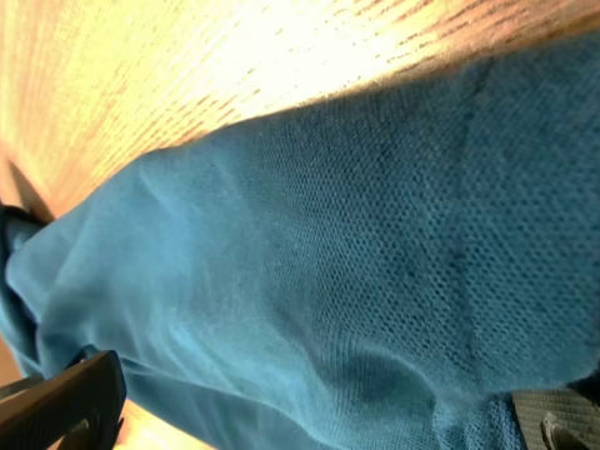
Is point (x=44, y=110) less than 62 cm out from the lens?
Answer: Yes
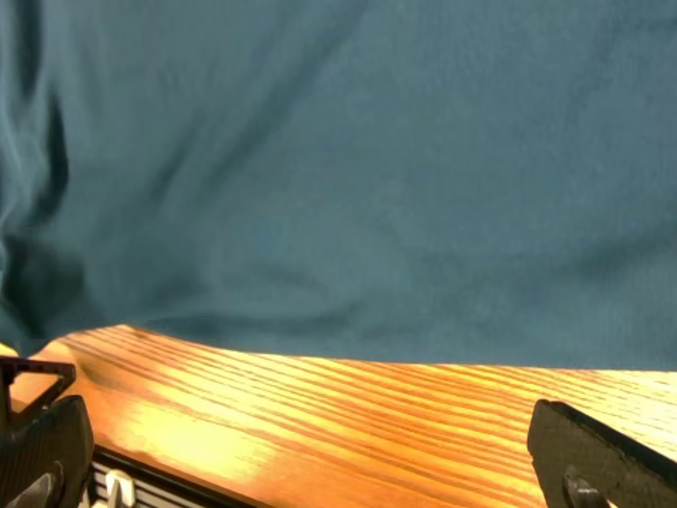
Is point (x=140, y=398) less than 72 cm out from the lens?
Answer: Yes
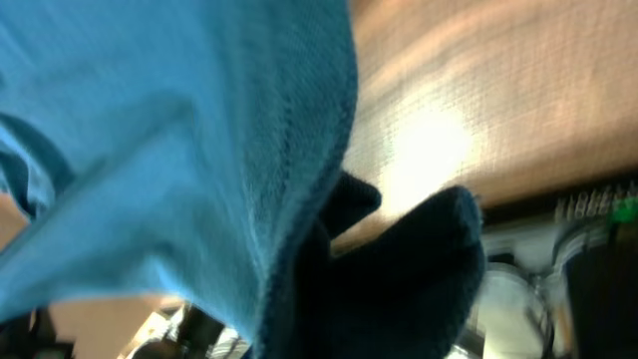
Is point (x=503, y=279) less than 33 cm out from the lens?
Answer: Yes
